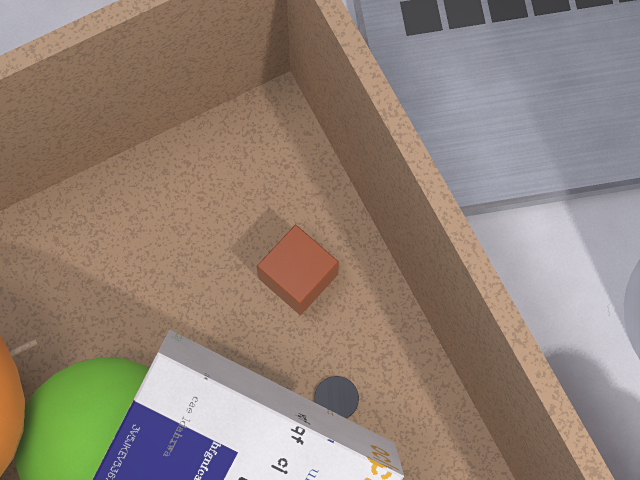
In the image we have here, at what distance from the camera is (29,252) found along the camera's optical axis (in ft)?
1.85

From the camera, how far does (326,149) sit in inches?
22.72

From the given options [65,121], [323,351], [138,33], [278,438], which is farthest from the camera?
[323,351]

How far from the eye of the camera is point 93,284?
0.56 metres

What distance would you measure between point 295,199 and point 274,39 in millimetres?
70

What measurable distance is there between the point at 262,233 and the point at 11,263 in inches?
4.20

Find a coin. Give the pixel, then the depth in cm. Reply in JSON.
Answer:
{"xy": [337, 396], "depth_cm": 54.8}

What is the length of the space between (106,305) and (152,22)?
0.14 metres

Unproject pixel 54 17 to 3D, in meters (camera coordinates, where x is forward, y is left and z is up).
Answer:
(0.596, 0.118, 0.099)

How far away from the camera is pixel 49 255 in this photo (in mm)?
565

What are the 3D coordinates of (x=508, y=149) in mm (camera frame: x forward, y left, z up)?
(568, -80, 39)

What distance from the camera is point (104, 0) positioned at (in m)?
0.60

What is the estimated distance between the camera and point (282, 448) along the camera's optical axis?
1.408ft

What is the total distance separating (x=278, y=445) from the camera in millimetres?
429

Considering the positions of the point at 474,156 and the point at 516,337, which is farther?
the point at 474,156

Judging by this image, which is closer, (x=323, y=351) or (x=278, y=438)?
(x=278, y=438)

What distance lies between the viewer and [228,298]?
56.0 cm

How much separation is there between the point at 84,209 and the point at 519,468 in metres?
0.21
